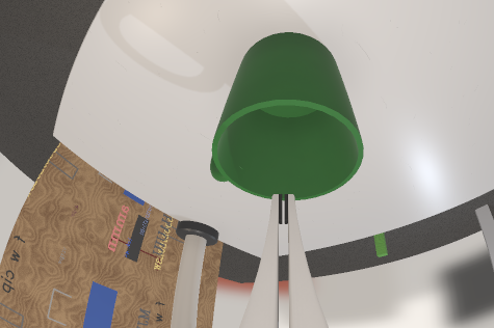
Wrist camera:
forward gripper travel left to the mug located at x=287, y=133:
75 mm
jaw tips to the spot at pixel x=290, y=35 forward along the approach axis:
92 mm
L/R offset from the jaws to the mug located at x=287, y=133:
right by 4 mm
